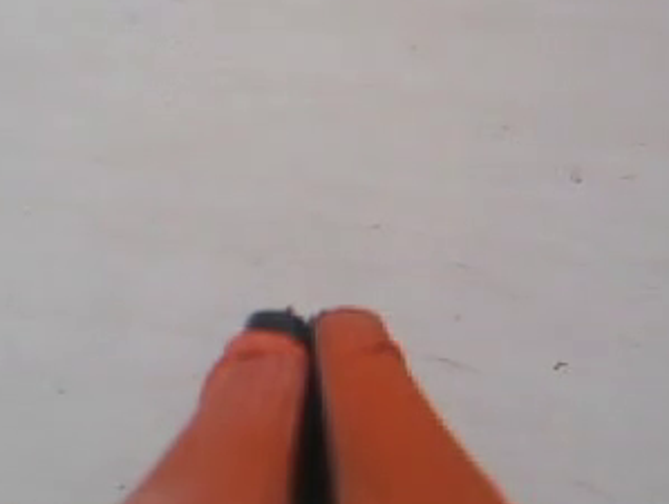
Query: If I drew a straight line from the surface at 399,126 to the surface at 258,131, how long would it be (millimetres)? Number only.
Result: 55
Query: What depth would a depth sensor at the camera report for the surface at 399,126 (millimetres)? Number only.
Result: 430
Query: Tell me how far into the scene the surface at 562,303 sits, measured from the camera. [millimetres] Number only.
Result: 364
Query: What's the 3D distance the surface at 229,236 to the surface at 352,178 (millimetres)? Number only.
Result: 54
